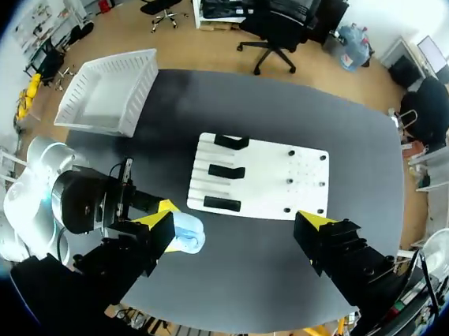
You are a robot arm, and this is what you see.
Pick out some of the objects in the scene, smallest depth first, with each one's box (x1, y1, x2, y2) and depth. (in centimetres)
1. white plastic board: [187, 133, 330, 220], 33.4 cm
2. plastic water bottle: [339, 23, 369, 72], 122.2 cm
3. cardboard box: [199, 21, 232, 32], 145.4 cm

